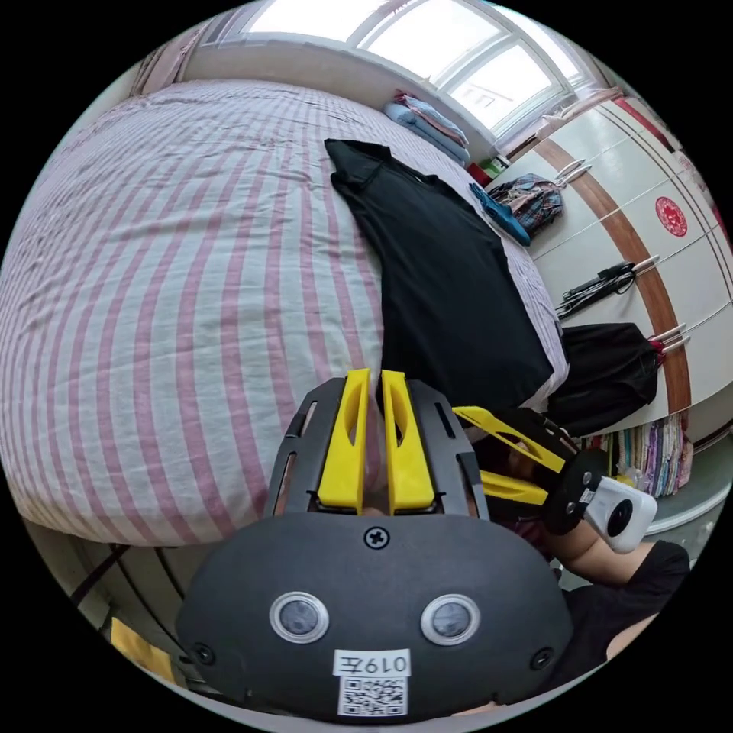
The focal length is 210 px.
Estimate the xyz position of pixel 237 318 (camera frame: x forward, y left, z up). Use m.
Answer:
(0.186, 0.131, 0.054)

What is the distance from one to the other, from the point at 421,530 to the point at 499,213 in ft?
4.162

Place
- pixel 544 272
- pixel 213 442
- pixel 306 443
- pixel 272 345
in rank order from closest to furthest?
pixel 306 443, pixel 213 442, pixel 272 345, pixel 544 272

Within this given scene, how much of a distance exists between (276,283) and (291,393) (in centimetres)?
12.6

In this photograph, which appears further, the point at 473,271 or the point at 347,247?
the point at 473,271

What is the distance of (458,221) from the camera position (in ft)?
1.837

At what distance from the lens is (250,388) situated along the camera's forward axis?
0.586 feet

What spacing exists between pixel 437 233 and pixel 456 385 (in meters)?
0.385

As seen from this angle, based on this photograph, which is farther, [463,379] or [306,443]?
[463,379]

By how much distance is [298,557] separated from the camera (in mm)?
40

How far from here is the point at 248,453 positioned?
0.164 meters

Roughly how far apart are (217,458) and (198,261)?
0.212 m

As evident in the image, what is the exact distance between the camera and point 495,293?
50.2 cm

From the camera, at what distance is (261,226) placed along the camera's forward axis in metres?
0.230

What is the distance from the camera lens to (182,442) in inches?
5.27

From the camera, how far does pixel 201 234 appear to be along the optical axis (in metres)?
0.187

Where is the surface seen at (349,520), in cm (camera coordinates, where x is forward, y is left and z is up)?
(5.0, 0.6, -4.1)

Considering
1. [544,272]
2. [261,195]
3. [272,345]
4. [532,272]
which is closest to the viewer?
[272,345]

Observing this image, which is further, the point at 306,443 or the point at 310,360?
the point at 310,360

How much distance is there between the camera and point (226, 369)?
0.170 metres

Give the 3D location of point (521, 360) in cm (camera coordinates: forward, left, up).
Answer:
(45.3, -37.4, 2.9)

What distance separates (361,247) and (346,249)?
3.2 centimetres

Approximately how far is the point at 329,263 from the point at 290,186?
19.7 cm
